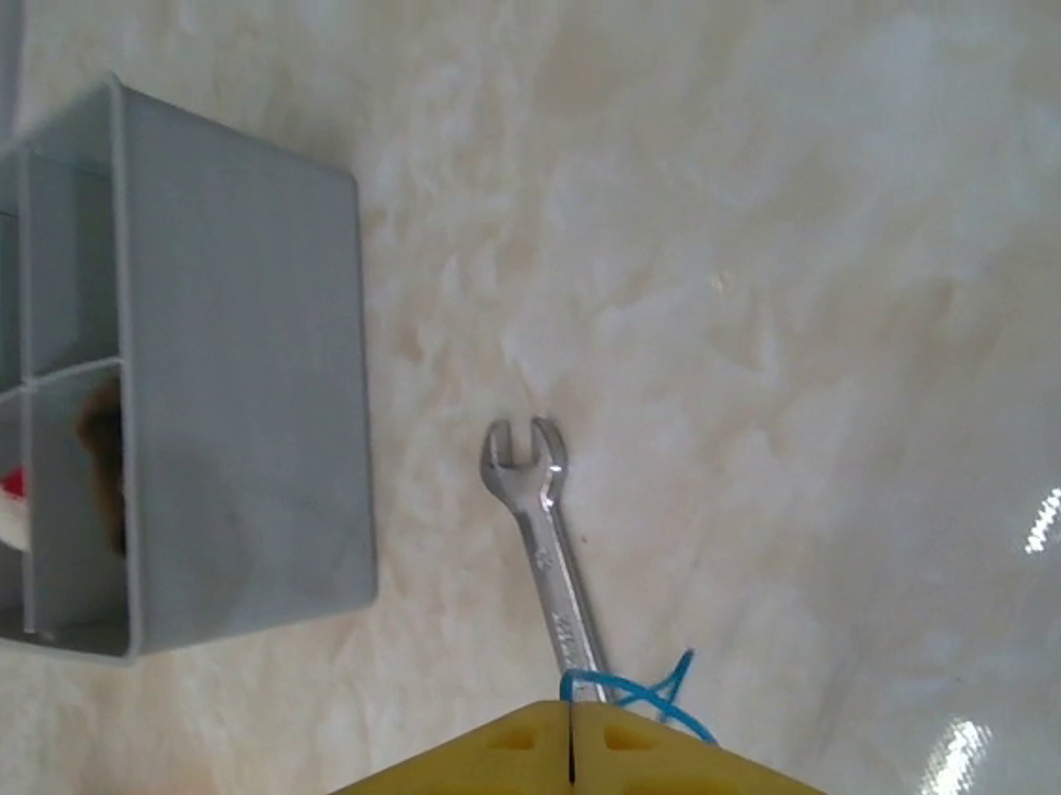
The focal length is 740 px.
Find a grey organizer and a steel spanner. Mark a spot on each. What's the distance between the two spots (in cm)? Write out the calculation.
Grey organizer: at (153, 249), depth ≈ 19.3 cm
Steel spanner: at (526, 488), depth ≈ 20.7 cm
Difference across the image ≈ 11.6 cm
Depth difference = 20.7 - 19.3 = 1.4 cm
Distance = √(difference across the image² + depth difference²) = √(11.6² + 1.4²) = 11.7 cm
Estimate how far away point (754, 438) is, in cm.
17.3
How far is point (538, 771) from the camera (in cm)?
7.2
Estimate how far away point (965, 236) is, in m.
0.147
